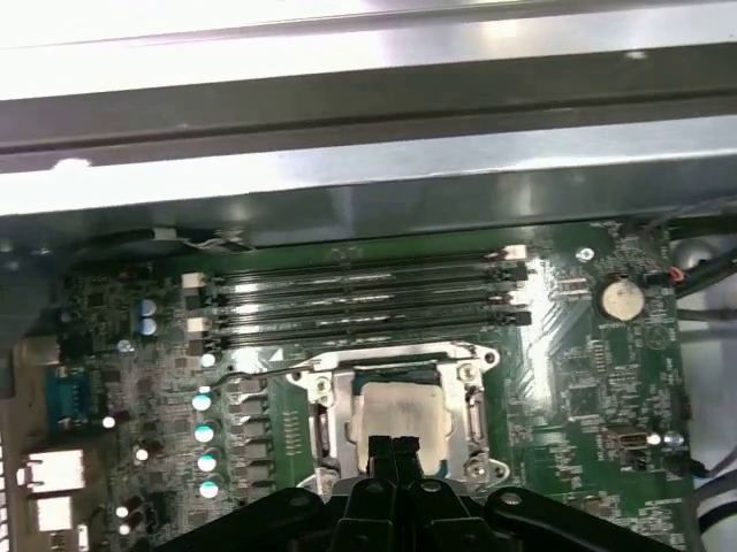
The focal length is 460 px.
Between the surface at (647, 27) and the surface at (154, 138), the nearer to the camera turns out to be the surface at (154, 138).
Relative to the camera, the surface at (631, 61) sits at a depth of 7.5 centimeters.
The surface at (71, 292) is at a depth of 22.1 centimeters.
